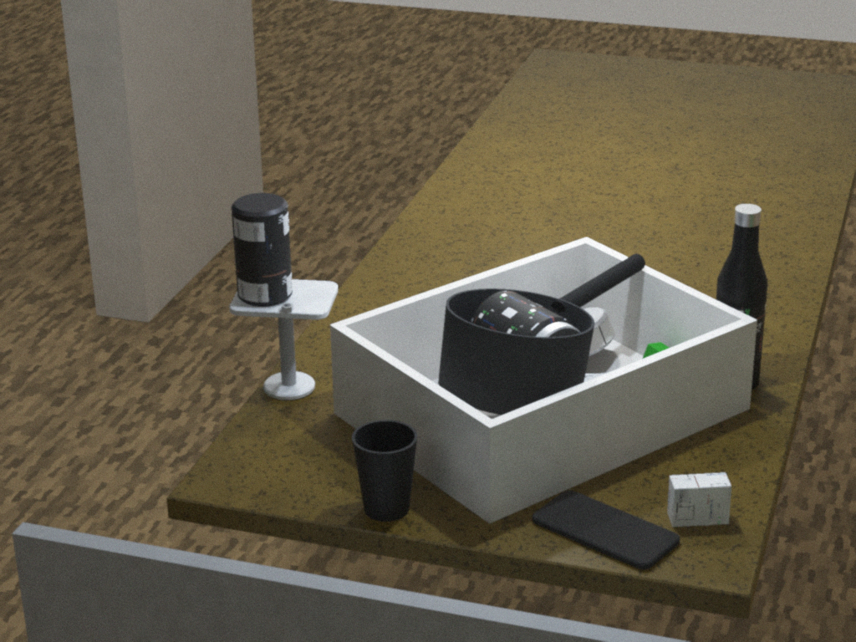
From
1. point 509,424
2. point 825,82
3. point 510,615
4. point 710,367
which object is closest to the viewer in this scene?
point 510,615

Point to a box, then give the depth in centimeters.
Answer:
[699,499], 182.2 centimeters

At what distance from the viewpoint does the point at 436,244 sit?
2493 millimetres

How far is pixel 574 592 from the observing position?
3272mm

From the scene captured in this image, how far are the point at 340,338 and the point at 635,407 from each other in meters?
0.351

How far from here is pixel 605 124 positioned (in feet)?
9.579

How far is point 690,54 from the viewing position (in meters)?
6.124

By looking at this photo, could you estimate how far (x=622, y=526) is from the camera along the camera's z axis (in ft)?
5.987

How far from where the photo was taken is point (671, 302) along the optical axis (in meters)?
2.100

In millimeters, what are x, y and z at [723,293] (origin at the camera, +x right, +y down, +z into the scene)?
(353, -32, 2048)

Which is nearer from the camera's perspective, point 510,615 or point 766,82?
point 510,615

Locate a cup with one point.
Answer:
(385, 467)

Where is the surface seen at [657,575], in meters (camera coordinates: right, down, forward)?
(0.236, 0.261, 1.759)

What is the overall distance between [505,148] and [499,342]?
1.013 meters

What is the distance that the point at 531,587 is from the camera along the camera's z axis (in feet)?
10.788

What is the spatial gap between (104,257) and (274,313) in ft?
7.609

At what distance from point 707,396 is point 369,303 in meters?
0.531

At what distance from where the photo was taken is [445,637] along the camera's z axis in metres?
1.496

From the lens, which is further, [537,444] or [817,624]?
[817,624]
